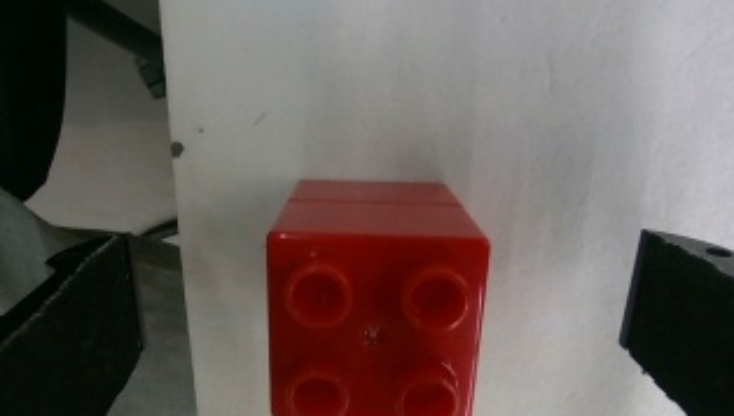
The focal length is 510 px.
depth from camera for the red building brick near (375,304)
Answer:
About 2.8 in.
camera to the point at (456,216) distance pls
Answer:
The point at (456,216) sits about 3.3 in away.
Pick the farther one: the point at (223,192) or the point at (368,407).
Answer:
It would be the point at (223,192).
Is the point at (728,3) more distant from the camera than 2 in? Write 1 for yes and 0 for no.
Answer:
1
Camera-to-point at (464,190) range?
Answer:
4.2 in from the camera.
Depth to the point at (323,111), please.
Answer:
The depth is 4.0 in.
Guess how far the point at (522,209) is from the lens.
Answer:
I'd say 4.3 in.
